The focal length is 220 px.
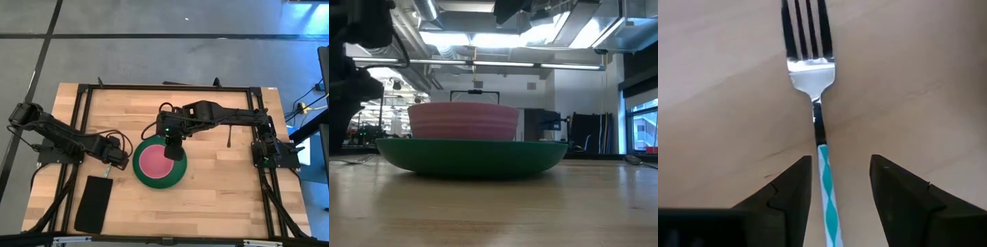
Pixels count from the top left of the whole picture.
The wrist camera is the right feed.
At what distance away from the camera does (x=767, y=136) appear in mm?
121

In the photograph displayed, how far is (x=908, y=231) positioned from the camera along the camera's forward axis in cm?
6.6

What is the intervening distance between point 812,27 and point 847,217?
107mm

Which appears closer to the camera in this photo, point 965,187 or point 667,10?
point 667,10

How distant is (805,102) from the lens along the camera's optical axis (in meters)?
0.117

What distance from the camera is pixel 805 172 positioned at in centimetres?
8.8

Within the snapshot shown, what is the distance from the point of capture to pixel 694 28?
0.109 m

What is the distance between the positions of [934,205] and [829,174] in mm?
70

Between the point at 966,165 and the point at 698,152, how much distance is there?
0.151m

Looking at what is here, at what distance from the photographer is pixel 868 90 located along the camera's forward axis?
0.116 metres

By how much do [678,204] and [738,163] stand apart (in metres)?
0.046

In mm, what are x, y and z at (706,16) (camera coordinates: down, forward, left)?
(-53, 108, 57)

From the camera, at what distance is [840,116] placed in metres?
0.119

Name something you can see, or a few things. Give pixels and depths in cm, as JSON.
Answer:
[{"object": "teal-and-white handle", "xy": [826, 180], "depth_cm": 12.4}, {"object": "silver fork", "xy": [811, 68], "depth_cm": 11.3}]

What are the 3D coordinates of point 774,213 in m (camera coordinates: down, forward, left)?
(0.023, 0.055, 0.012)

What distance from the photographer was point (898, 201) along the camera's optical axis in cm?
7.1
